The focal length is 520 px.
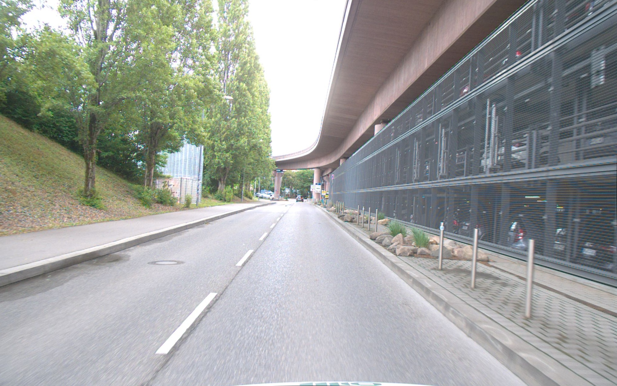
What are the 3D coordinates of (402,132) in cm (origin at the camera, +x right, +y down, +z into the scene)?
(490, -303, 2860)

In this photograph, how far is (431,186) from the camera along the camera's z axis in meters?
21.4

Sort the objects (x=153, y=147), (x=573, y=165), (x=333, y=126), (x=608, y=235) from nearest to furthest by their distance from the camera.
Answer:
(x=608, y=235) → (x=573, y=165) → (x=153, y=147) → (x=333, y=126)

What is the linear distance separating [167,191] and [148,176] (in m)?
3.20

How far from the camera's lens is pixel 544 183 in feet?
38.0

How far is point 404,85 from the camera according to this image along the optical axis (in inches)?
1286

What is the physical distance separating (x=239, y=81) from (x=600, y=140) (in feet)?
187

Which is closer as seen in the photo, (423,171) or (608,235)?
(608,235)

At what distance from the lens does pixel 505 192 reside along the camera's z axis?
13.4 metres

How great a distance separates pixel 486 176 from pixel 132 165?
2905cm

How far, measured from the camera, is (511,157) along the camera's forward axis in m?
15.6

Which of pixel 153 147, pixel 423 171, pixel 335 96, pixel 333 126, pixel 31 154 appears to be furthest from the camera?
pixel 333 126

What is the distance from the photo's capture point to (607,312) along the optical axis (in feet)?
22.5

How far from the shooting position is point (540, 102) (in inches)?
459

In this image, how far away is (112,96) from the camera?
969 inches

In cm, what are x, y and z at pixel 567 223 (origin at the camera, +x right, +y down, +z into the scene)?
(501, 62, 1022)

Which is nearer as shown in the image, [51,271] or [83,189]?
[51,271]

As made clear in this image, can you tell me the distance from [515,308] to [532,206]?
19.2 feet

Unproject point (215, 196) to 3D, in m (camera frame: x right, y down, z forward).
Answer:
(-12.06, 0.71, 63.64)

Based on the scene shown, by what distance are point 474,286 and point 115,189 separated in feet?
91.0

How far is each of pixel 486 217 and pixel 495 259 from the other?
219 cm

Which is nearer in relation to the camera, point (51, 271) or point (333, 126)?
point (51, 271)

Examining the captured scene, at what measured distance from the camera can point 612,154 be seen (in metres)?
8.78
